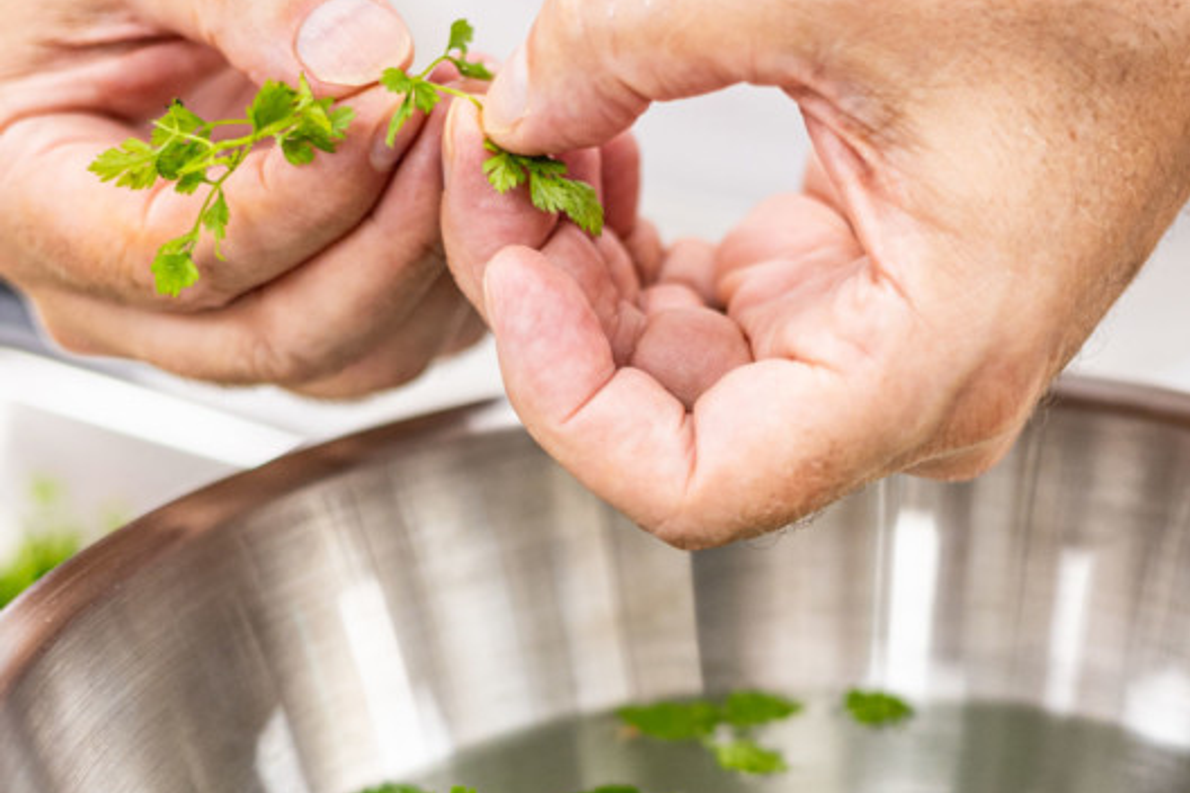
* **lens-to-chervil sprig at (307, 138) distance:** 53.1 centimeters
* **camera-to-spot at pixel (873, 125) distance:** 48.7 centimeters
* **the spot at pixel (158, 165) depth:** 52.4 centimeters
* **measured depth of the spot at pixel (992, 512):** 60.4 centimeters
